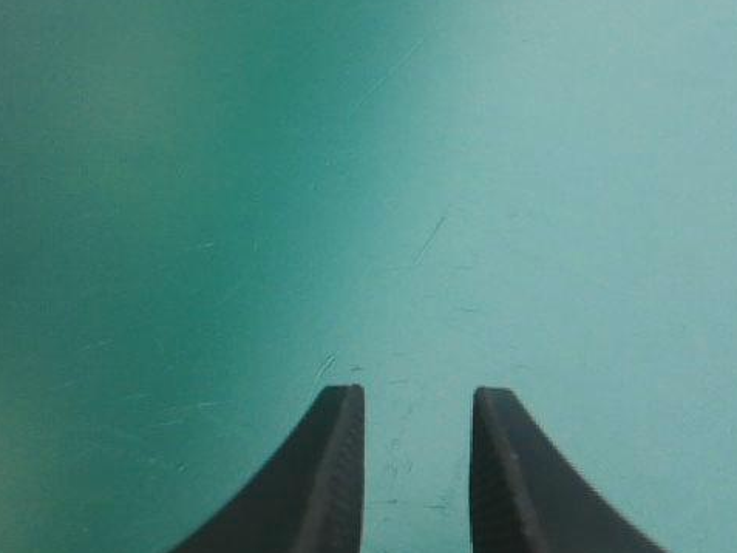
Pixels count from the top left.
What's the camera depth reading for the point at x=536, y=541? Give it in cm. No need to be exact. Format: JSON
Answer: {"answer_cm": 8}
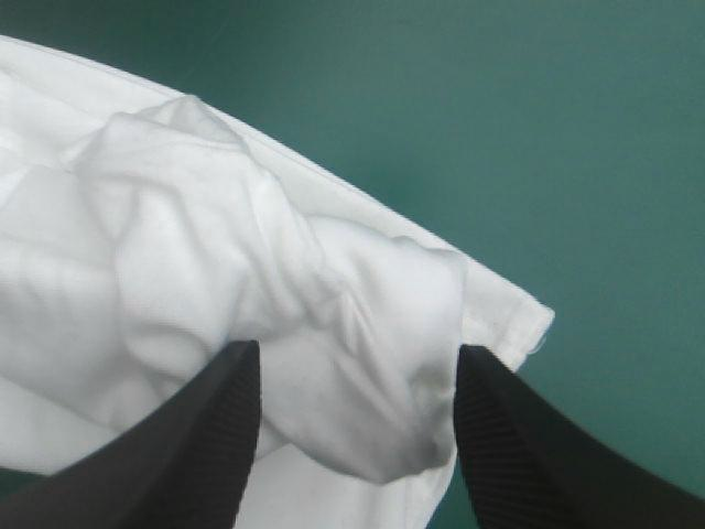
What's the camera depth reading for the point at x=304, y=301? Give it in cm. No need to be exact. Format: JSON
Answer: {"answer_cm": 12}
